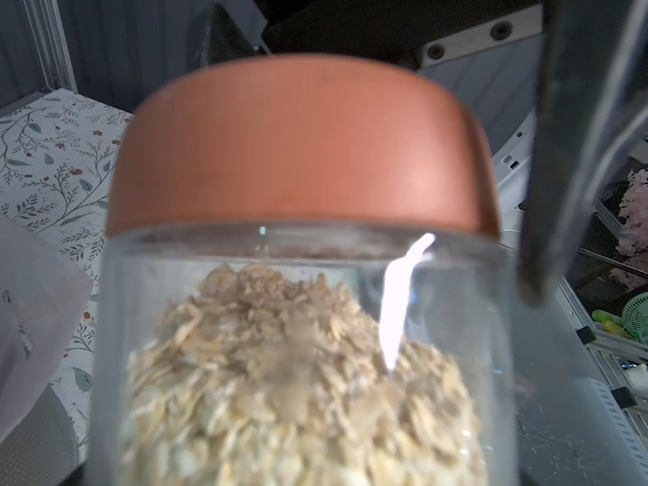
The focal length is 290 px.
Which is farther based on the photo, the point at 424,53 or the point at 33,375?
the point at 33,375

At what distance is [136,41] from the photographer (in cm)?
53.5

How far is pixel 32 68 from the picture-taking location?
52.4cm

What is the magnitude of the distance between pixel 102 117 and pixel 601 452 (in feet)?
3.500

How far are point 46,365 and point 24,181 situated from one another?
17.52 inches

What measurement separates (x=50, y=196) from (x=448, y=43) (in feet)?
1.829

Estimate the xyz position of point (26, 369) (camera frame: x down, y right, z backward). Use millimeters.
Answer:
(58, -146, -124)

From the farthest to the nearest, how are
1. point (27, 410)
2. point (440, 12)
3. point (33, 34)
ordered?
point (33, 34)
point (27, 410)
point (440, 12)

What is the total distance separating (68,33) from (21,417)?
0.728m

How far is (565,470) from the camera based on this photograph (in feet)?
1.499

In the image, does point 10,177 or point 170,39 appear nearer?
point 10,177

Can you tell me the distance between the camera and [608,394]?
1.976ft

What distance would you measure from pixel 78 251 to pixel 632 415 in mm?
981

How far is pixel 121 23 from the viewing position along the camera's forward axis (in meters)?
0.516

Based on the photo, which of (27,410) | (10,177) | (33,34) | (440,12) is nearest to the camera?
(440,12)

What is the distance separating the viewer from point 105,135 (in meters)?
0.527

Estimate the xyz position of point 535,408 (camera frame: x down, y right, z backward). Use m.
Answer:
(0.258, 0.346, -0.511)

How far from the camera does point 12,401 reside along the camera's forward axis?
4.38 inches

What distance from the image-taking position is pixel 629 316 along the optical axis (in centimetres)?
125.9

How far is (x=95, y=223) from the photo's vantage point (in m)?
0.406

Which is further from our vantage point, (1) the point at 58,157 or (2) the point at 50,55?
(2) the point at 50,55

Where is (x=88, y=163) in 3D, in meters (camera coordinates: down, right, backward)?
(-0.133, -0.422, -0.471)
